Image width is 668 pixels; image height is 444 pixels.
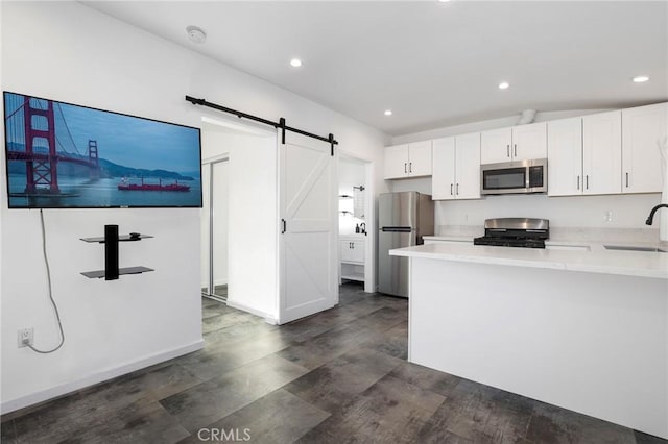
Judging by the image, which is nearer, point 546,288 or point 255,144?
point 546,288

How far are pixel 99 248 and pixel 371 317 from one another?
113 inches

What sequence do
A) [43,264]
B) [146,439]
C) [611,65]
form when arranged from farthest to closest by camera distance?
[611,65] → [43,264] → [146,439]

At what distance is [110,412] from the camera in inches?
75.8

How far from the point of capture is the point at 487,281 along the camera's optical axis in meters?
2.29

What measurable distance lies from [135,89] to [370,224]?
364 cm

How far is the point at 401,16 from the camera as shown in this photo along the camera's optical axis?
2.30 metres

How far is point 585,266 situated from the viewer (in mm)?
1666

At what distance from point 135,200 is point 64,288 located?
74 cm

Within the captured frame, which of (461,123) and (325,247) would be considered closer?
(325,247)

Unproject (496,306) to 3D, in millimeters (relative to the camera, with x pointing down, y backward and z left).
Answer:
(621, -2254, -1186)

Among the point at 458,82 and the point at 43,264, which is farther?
the point at 458,82

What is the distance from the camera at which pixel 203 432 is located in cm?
175

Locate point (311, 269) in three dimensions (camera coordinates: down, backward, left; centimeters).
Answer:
(61, -393, 29)

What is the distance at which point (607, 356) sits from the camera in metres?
1.88

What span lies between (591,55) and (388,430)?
3535mm

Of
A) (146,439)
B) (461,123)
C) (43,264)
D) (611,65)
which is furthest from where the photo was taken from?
(461,123)

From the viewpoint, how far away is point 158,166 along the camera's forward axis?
7.94 feet

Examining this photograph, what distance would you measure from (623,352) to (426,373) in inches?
48.8

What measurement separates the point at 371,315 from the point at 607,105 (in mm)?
4027

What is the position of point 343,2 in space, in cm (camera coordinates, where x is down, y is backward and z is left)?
(-154, -216, -7)

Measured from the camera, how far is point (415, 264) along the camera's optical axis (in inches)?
104

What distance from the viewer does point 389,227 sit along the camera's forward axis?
195 inches
